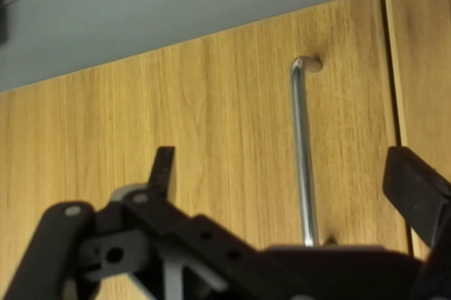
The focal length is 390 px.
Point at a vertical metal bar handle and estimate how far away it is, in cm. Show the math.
Location: (305, 63)
Endpoints: (302, 236), (306, 56)
Apparent size = √((306 − 302)² + (236 − 56)²) = 180 px
Actual size ≈ 9.7 cm
Depth = focal length × actual size / apparent size = 390 × 9.7 / 180 = 21.0 cm
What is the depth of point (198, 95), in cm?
28.5
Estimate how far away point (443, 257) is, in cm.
8.3
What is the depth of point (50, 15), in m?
1.08
